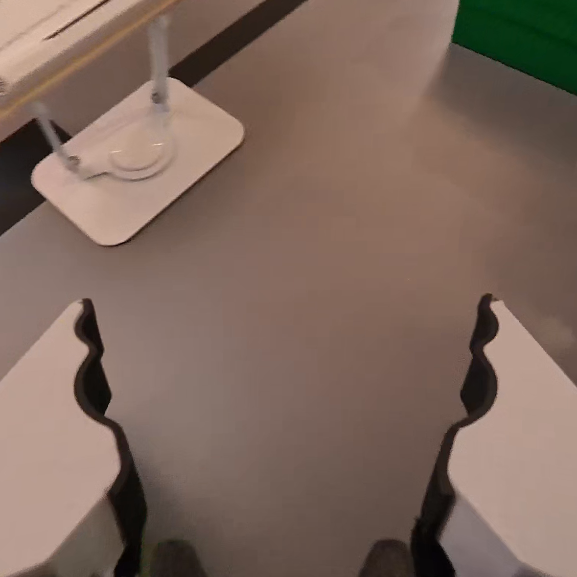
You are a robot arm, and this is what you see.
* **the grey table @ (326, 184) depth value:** 48.6 centimetres
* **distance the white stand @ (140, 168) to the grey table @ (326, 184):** 21.8 centimetres
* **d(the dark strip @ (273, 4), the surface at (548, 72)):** 38.1 centimetres
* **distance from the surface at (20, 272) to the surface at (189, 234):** 18.9 centimetres
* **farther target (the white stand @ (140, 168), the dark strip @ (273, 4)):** the dark strip
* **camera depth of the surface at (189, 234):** 46.4 centimetres
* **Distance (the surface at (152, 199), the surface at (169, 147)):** 7.3 centimetres
